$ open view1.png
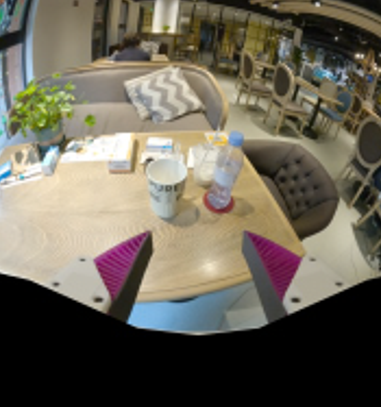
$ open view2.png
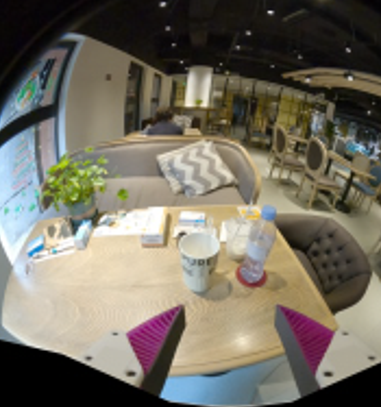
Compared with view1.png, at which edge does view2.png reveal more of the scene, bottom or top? Top
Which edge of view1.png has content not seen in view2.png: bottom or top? Bottom
